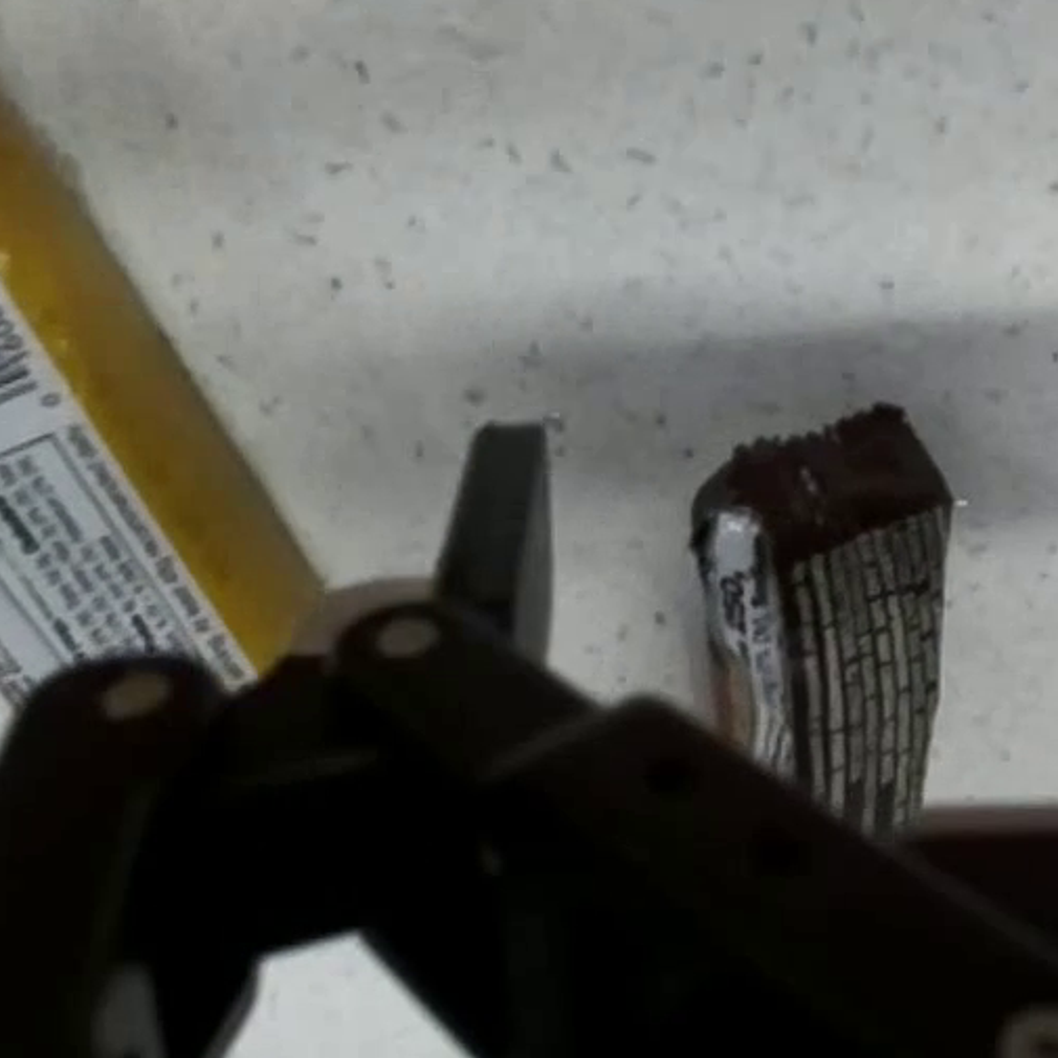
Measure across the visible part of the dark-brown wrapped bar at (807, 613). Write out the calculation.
True size ≈ 3.3 cm
Edges: (704, 605), (942, 624)
Size in pixels = sqrt((942 - 704)^2 + (624 - 605)^2) = 239 px
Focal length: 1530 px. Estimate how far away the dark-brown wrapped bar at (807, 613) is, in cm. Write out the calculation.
Distance = focal length * true size / size in pixels = 1530 * 3.3 / 239 = 21.1 cm
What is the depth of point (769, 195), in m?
0.20
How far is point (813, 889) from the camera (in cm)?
8.1
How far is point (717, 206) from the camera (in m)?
0.20
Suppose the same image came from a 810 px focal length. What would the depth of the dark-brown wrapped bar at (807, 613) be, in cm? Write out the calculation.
Distance = focal length * true size / size in pixels = 810 * 3.3 / 239 = 11.2 cm
